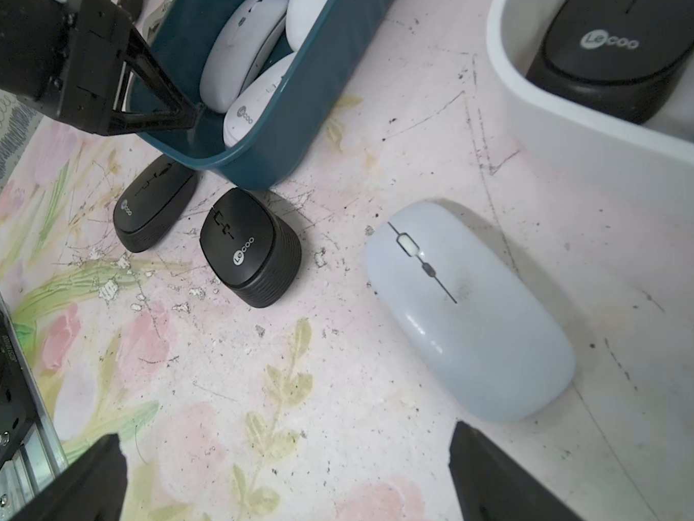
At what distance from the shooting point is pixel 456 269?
0.18 m

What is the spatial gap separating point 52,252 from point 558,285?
48.0cm

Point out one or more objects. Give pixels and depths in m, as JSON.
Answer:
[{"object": "white storage box", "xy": [543, 113], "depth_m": 0.150}, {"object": "white mouse", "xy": [468, 310], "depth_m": 0.176}]

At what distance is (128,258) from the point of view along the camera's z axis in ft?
1.00

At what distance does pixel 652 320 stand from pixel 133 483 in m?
0.33

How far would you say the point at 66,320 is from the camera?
1.031ft

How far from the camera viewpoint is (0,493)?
0.923 feet

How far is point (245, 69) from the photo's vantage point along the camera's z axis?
0.28 metres

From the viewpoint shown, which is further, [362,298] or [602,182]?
[362,298]

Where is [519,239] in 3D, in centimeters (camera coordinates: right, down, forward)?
(8.8, -1.1, 20.2)

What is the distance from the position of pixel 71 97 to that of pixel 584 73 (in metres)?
0.25

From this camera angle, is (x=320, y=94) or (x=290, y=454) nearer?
(x=290, y=454)

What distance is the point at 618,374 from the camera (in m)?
0.18

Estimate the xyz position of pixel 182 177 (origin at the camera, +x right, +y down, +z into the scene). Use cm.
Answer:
(-14.3, -6.7, 27.5)

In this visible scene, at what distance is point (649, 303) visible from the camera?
7.05 inches

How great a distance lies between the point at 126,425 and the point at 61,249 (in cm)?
22.6

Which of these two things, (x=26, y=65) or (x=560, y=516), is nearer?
(x=560, y=516)

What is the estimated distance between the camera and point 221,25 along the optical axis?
296 mm
